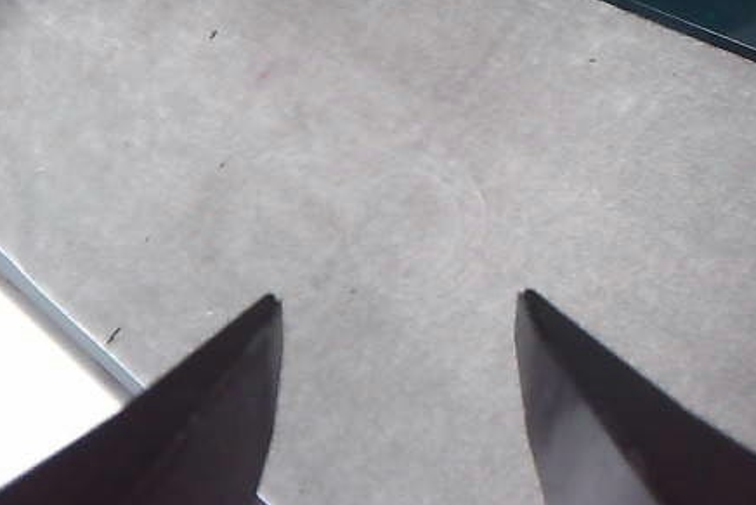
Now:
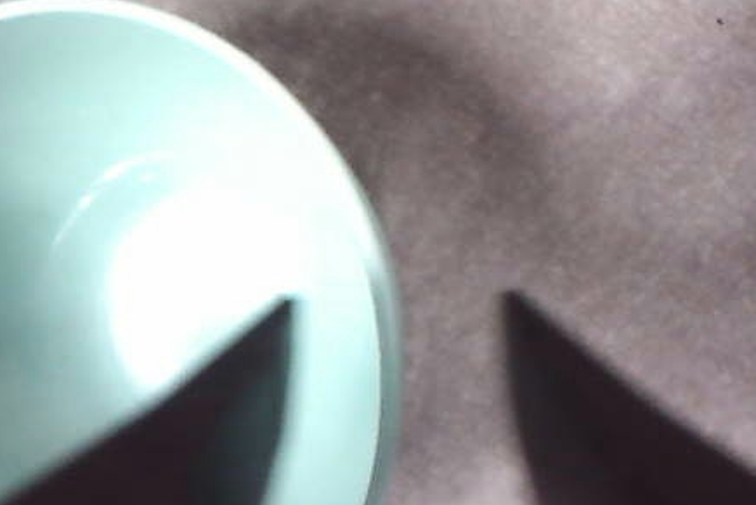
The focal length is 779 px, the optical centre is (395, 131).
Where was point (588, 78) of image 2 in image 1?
[610, 101]
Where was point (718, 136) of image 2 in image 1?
[674, 125]
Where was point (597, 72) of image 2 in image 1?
[615, 98]
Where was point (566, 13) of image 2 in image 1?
[599, 72]
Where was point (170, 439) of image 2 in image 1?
on the gripper
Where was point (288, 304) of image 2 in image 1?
on the gripper
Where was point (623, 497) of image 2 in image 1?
on the gripper
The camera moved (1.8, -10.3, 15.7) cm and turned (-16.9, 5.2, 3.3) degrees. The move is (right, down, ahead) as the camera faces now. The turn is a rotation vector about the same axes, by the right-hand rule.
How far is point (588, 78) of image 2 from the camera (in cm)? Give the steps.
Match in image 1: (610, 101)
Lens distortion: small
Without the rotation = (610, 101) rotated by (16.9, -5.2, -3.3) degrees = (536, -147)
Shift in y = -147 - 78 = -225 px
Pixels from centre = -147 - 131 = -278 px
Depth = (focal length × move down - pixels from centre × move ahead) / shift = (779 × (-10.3) - (-278) × 15.7) / (-225) = (-8023.7 - (-4364.6)) / (-225) = -3659.1 / (-225) = 16.3 cm
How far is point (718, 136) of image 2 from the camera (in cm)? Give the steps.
Match in image 1: (674, 125)
Lens distortion: small
Without the rotation = (674, 125) rotated by (16.9, -5.2, -3.3) degrees = (600, -123)
Shift in y = -123 - 136 = -259 px
Pixels from centre = -123 - 131 = -254 px
Depth = (focal length × move down - pixels from centre × move ahead) / shift = (779 × (-10.3) - (-254) × 15.7) / (-259) = (-8023.7 - (-3987.8)) / (-259) = -4035.9 / (-259) = 15.6 cm
